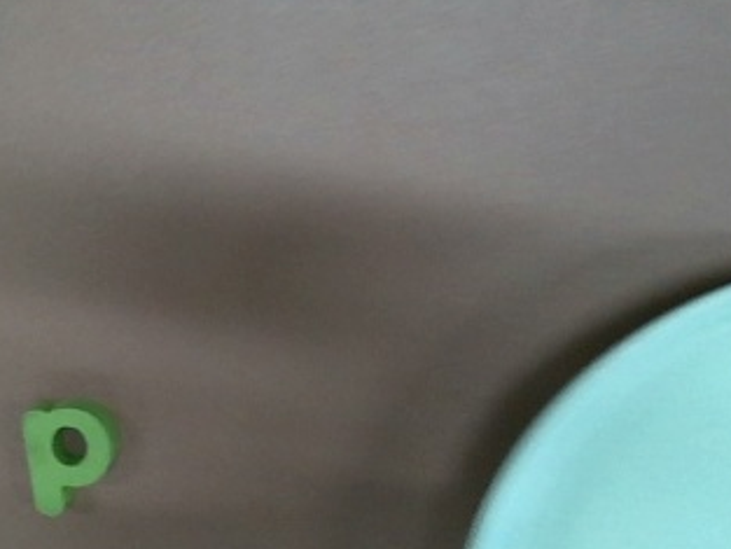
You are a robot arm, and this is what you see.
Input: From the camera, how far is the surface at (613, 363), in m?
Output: 0.23 meters
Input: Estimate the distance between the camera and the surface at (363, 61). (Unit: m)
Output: 0.24 meters
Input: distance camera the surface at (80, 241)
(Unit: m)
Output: 0.24 meters
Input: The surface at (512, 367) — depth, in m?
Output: 0.25 meters
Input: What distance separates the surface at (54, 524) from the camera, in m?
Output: 0.25 meters
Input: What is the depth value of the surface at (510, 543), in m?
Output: 0.24 meters
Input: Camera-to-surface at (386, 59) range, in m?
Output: 0.24 meters
